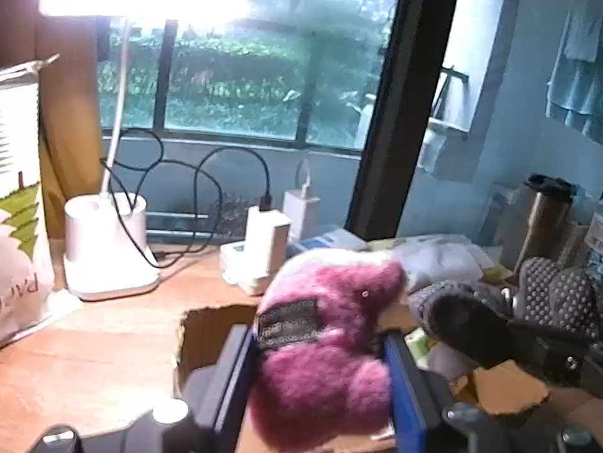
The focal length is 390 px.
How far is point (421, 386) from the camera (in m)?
0.089
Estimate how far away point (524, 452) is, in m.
0.067
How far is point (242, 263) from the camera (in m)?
0.424
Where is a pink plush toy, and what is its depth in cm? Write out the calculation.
Location: (324, 341)
Endpoints: (259, 346), (379, 357)
Span in pixels = √((379 − 259)² + (357 − 346)²) = 121 px
Real span ≈ 3.6 cm
Distance = focal length × real span ÷ span in pixels = 390 × 3.6 ÷ 121 = 11.6 cm
